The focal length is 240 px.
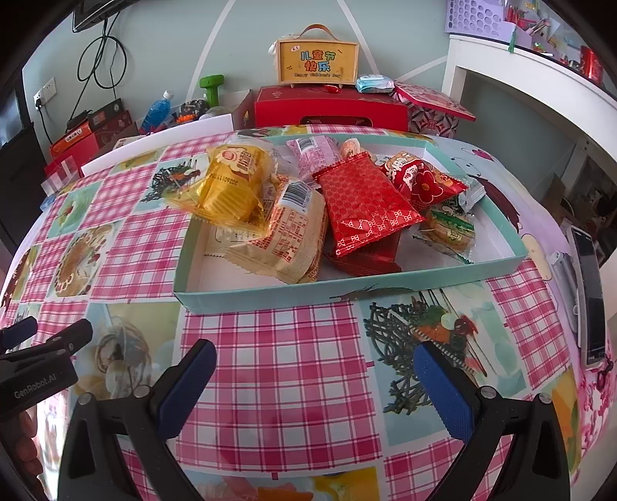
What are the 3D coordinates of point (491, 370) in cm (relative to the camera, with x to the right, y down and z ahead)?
(12.9, 7.2, 12.5)

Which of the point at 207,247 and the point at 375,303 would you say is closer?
the point at 375,303

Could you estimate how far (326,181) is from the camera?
0.20 meters

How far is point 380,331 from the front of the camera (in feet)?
0.50

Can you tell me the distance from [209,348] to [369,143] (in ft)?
1.04

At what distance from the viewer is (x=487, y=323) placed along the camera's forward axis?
0.485 ft

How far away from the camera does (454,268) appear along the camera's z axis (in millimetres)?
149

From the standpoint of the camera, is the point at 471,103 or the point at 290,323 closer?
the point at 290,323

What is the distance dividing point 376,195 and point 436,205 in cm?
7.7

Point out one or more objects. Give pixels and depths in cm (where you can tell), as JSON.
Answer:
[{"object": "phone", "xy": [590, 289]}, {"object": "beige pack", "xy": [293, 231], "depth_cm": 14.4}, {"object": "yellow pack", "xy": [231, 185], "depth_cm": 14.6}, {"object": "pink pack", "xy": [316, 152], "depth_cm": 22.9}, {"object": "white shelf", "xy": [521, 77]}, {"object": "shallow teal box", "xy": [270, 295], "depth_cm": 14.4}]

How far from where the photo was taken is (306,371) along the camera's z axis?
0.451 feet

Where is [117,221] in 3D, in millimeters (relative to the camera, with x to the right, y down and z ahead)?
(-255, -67, 227)

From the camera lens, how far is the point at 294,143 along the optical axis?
0.27 meters

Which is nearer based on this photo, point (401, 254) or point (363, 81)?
point (401, 254)

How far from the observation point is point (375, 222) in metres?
0.15

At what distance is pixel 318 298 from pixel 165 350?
117 mm

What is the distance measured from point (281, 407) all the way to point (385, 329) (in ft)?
0.28

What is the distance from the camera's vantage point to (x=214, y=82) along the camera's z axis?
0.45 m
